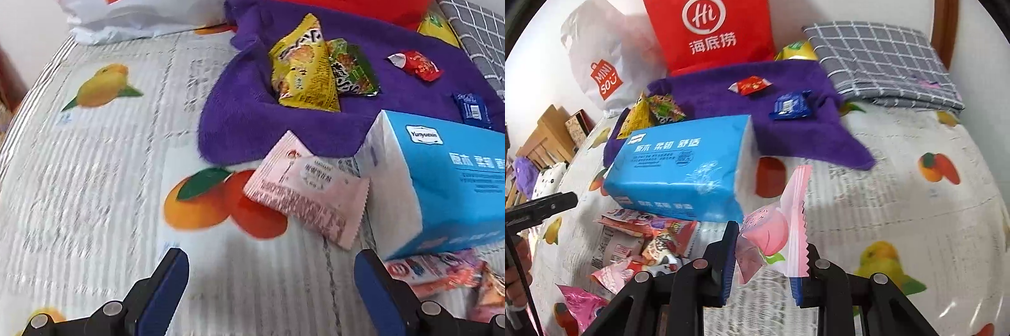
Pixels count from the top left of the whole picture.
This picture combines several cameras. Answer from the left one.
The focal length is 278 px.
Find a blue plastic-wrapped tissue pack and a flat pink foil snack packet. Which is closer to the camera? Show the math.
Blue plastic-wrapped tissue pack: at (452, 184), depth ~ 14.2 cm
Flat pink foil snack packet: at (306, 192), depth ~ 17.5 cm
Depths: 14.2 < 17.5
Closer to the camera: blue plastic-wrapped tissue pack
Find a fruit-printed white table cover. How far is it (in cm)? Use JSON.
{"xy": [106, 211], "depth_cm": 16.6}
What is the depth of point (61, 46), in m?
0.262
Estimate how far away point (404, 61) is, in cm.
29.2
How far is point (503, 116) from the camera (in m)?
0.259
